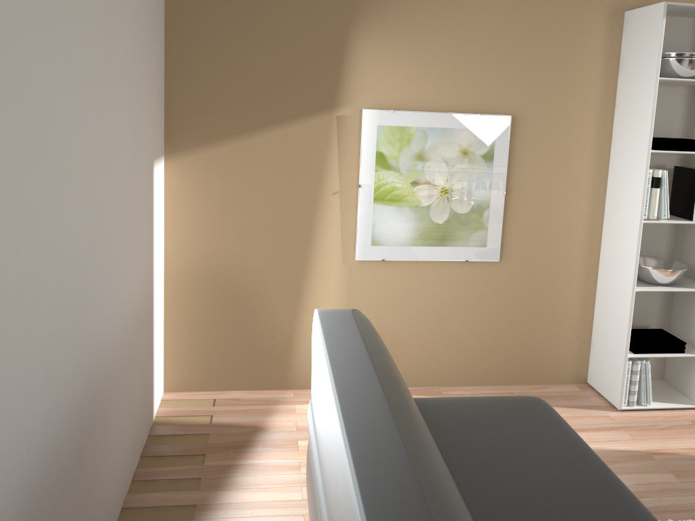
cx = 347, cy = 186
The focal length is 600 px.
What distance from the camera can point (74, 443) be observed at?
1.70 meters

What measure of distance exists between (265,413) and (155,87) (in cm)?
171

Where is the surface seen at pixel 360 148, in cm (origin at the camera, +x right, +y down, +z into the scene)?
(7, -20, 316)

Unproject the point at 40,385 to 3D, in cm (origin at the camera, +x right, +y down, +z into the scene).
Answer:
(-74, 48, 143)

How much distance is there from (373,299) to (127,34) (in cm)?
188

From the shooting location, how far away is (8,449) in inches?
49.6

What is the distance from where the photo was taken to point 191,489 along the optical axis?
8.00 ft

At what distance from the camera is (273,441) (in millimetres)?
2804

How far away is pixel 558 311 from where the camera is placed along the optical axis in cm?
346

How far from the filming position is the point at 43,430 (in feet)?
4.78

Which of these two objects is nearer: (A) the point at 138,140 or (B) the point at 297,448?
(A) the point at 138,140

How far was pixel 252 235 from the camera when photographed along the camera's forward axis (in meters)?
3.17

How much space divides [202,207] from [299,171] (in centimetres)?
54

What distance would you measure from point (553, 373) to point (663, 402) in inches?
23.0

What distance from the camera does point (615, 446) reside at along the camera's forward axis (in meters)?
2.88

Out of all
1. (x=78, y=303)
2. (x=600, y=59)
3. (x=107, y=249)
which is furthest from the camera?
(x=600, y=59)

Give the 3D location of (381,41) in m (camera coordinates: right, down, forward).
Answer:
(0.18, -0.76, 3.12)

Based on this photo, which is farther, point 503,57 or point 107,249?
point 503,57

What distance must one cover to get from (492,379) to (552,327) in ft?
1.51

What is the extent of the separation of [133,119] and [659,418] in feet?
9.93

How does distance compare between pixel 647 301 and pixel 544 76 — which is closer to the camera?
pixel 544 76

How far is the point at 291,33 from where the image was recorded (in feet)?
10.0

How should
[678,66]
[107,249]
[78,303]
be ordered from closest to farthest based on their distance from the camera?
[78,303] < [107,249] < [678,66]
